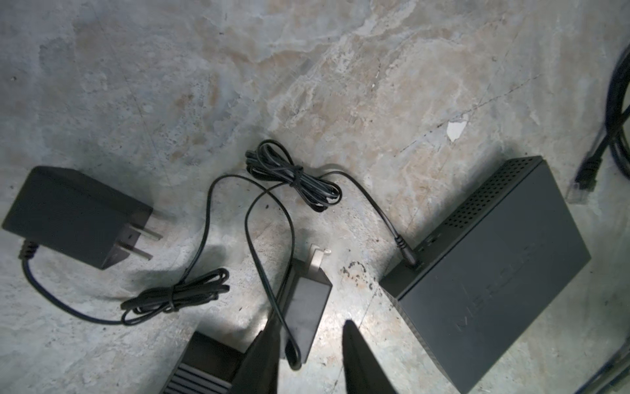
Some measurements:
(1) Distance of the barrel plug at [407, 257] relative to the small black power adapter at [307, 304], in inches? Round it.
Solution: About 3 inches.
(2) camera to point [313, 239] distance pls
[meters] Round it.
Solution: About 0.17 meters.
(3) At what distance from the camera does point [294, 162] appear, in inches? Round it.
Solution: About 6 inches.
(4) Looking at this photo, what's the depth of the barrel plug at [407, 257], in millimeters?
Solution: About 166 millimeters.
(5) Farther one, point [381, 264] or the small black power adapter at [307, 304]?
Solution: Point [381, 264].
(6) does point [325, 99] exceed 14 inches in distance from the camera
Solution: No.
